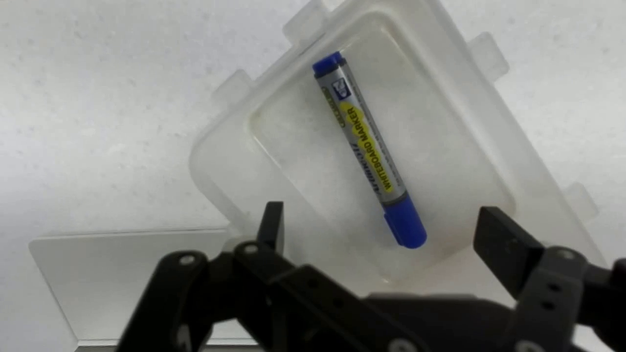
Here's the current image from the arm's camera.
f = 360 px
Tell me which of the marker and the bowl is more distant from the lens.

bowl

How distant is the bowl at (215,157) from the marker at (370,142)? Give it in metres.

0.103

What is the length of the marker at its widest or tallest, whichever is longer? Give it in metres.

0.130

